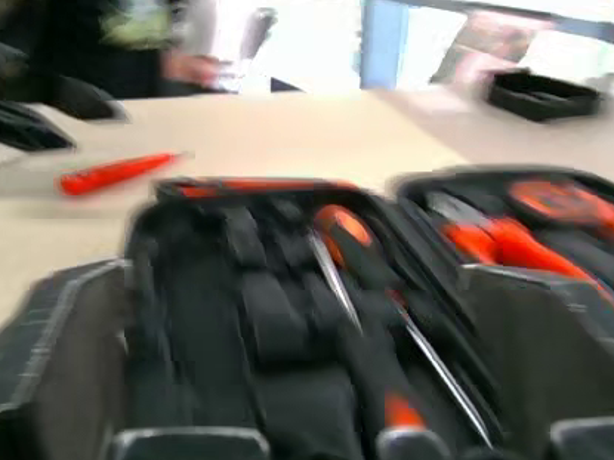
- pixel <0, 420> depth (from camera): 6.1 centimeters
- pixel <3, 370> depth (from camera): 6.4 centimeters
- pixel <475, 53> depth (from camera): 106.1 centimeters
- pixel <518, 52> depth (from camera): 95.0 centimeters
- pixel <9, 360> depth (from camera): 6.5 centimeters
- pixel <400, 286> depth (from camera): 27.4 centimeters
